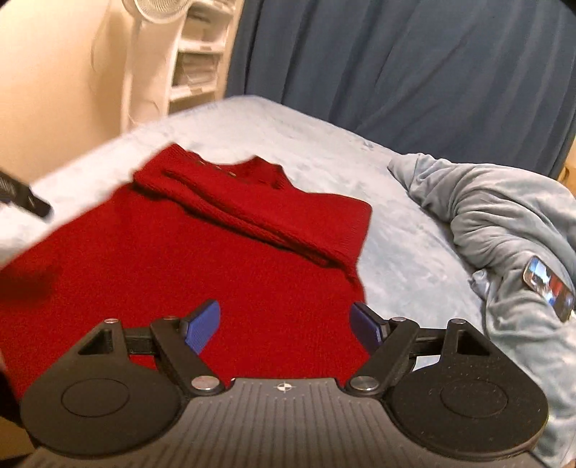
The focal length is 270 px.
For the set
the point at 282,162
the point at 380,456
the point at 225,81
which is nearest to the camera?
the point at 380,456

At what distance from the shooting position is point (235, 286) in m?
0.342

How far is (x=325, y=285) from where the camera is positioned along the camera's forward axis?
400 mm

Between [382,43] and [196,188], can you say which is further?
[382,43]

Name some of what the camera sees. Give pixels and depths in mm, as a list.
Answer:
- crumpled grey-blue blanket (504, 230): 500 mm

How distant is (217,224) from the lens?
432 mm

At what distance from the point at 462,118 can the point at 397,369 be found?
1.505m

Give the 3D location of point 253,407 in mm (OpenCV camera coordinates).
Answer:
(-7, 35, 49)

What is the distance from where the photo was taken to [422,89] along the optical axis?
1.068 meters

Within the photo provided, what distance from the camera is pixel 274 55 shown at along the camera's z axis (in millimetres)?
1147

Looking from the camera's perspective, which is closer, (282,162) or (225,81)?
(282,162)

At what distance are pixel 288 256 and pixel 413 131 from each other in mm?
1177

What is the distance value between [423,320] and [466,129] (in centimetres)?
121.9

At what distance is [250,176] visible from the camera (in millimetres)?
562

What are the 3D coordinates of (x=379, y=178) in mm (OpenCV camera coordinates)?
(336, -230, 910)

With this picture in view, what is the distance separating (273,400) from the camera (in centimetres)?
5.2

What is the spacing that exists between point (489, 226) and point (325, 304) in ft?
1.669

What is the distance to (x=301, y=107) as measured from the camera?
1.304 metres
